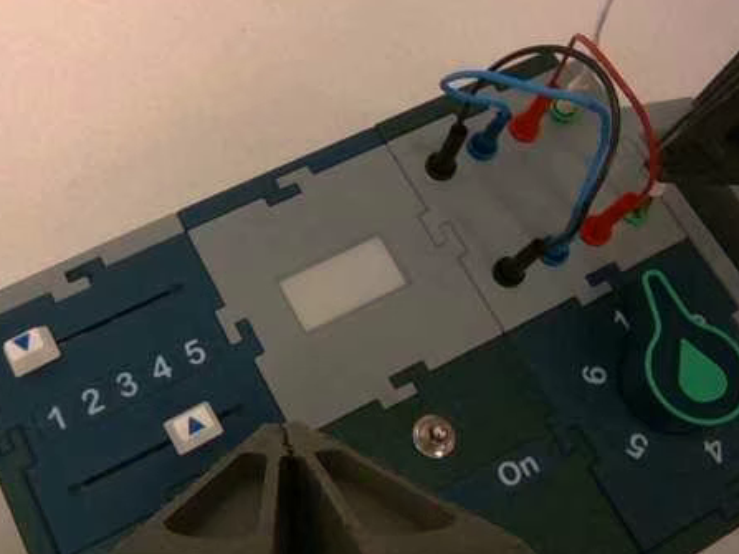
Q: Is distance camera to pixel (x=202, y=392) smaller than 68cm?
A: Yes
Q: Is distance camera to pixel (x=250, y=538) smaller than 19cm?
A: Yes
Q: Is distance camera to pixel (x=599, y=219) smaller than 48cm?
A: Yes
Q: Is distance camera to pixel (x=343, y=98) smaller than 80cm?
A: Yes
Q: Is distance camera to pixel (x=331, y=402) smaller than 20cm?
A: No
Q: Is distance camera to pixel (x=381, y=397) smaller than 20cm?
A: No
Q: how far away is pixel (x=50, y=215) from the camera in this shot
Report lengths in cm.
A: 37.9cm
